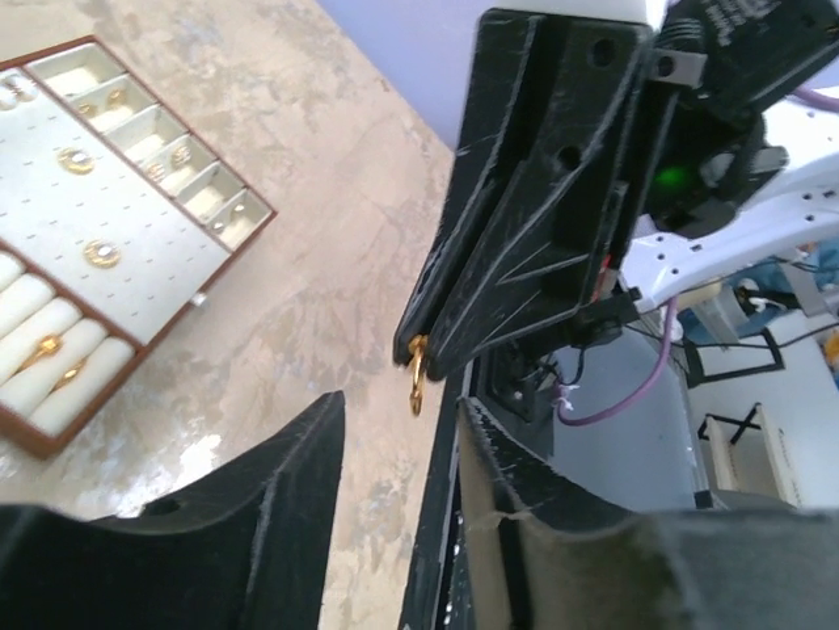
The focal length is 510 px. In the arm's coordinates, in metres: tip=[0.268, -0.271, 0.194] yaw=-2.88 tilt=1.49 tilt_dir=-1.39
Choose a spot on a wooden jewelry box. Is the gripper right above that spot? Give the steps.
Wooden jewelry box: pixel (126, 215)
Spot straight below the gripper: (161, 522)
Gap right in the picture: about -0.072 m
Gap up in the picture: about 0.149 m
Picture right, in the arm's axes = (cos(yaw), sin(yaw)) = (cos(-2.88), sin(-2.88)) = (-0.966, -0.259)
Picture up, in the arm's axes = (-sin(yaw), cos(yaw)) = (0.259, -0.966)
Move = gap right * picture right + gap up * picture up = -0.072 * (-0.966, -0.259) + 0.149 * (0.259, -0.966) = (0.108, -0.125) m
Target = tip + move = (0.268, -0.271) + (0.108, -0.125) = (0.376, -0.396) m
Distance to move = sqrt(0.108^2 + (-0.125)^2) = 0.165 m
Lined up (within 0.02 m)? 0.165 >= 0.02, so no
